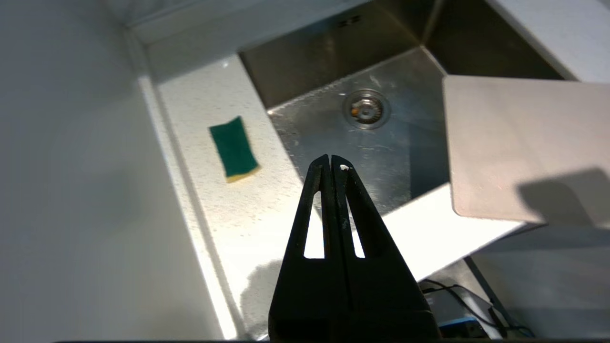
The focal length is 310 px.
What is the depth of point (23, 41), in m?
0.238
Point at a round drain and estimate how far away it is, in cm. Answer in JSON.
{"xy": [366, 109], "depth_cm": 79.4}
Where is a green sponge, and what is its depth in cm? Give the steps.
Location: (234, 147)
Edge pixels: (218, 155), (249, 143)
Size in pixels = √((249 − 218)² + (155 − 143)²) = 33 px
True size ≈ 5.0 cm
Depth = focal length × true size ÷ size in pixels = 310 × 5.0 ÷ 33 = 47.0 cm
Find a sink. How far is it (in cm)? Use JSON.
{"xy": [305, 62], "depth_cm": 70.2}
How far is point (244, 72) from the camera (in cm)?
55.9
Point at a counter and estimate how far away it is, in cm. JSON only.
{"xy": [228, 215], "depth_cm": 46.1}
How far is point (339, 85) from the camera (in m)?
0.820
